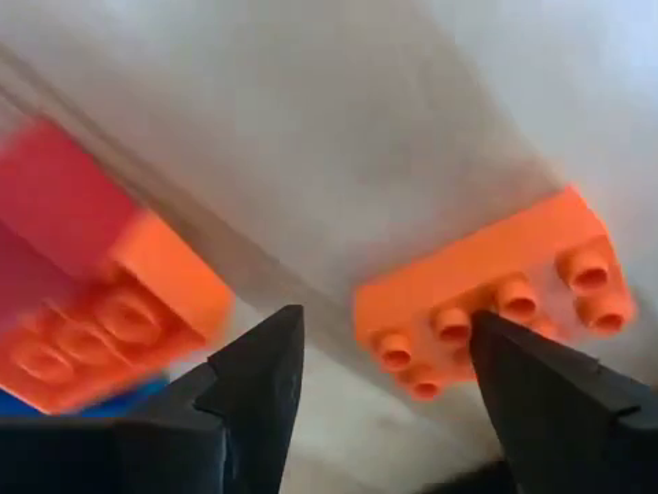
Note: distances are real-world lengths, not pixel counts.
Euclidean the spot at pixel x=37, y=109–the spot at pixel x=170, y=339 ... 0.06m
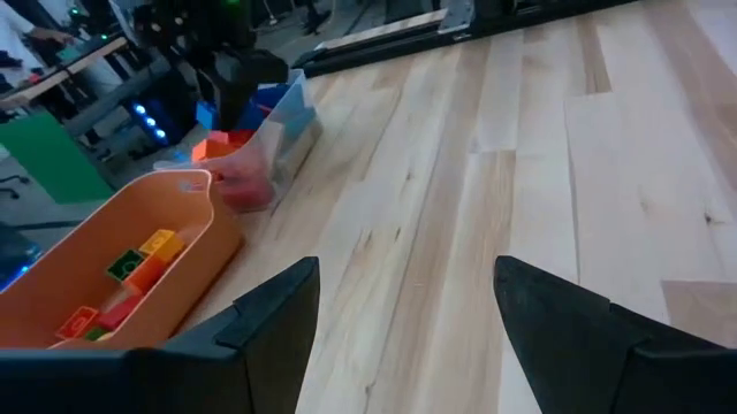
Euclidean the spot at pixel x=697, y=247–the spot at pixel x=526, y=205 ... 0.11m
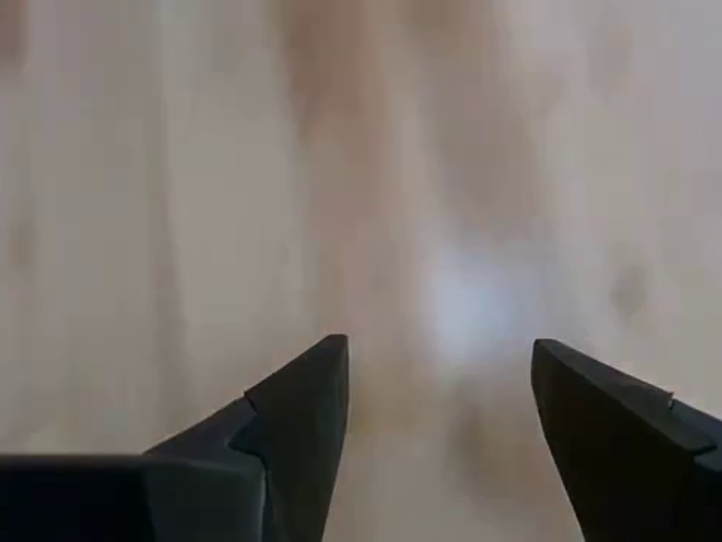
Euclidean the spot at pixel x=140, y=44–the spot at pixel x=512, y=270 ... 0.16m
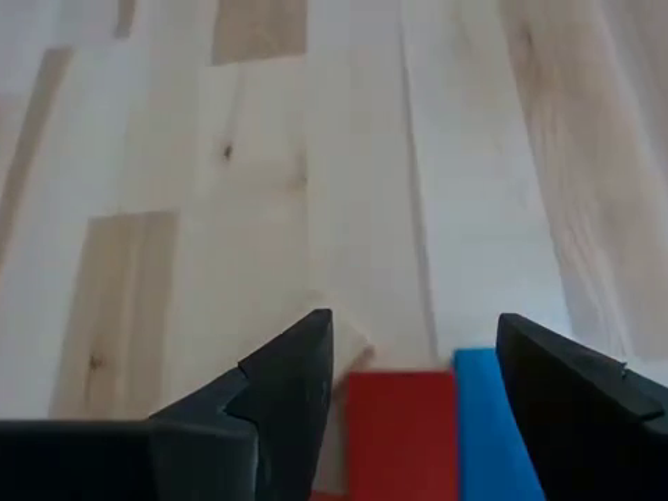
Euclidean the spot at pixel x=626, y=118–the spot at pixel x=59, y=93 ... 0.25m
